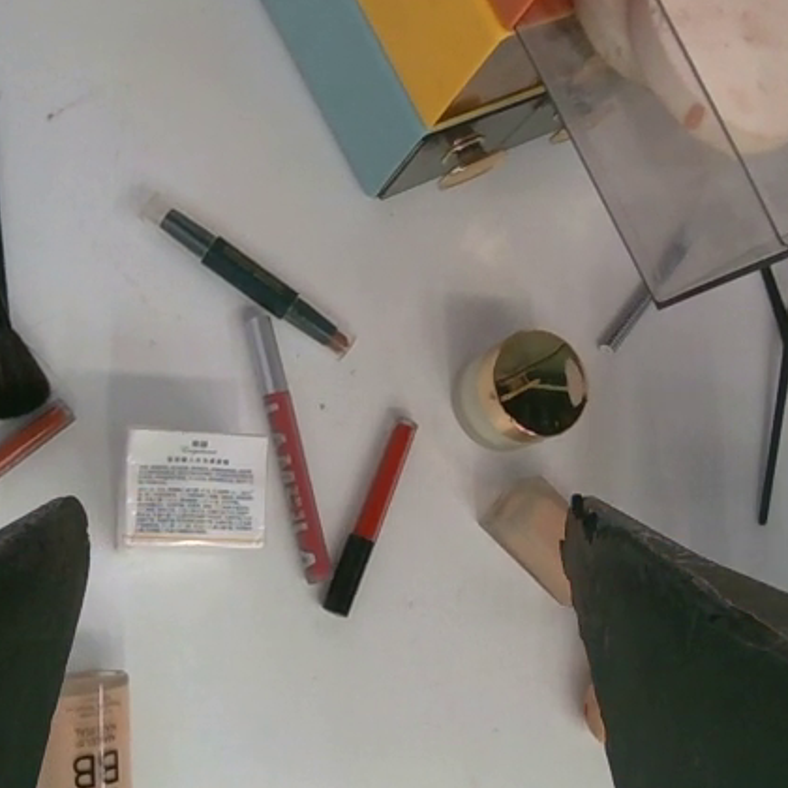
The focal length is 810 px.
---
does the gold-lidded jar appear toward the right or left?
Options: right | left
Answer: right
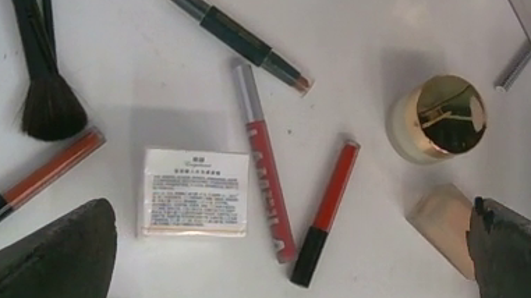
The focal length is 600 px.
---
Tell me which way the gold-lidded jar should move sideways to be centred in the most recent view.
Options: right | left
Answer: left
